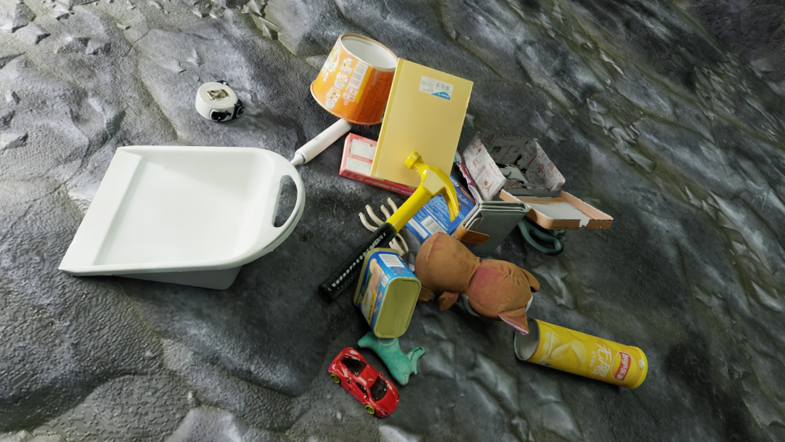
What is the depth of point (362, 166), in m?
0.985
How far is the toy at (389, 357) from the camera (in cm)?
80.1
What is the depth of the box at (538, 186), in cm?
104.8
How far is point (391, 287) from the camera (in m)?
0.762
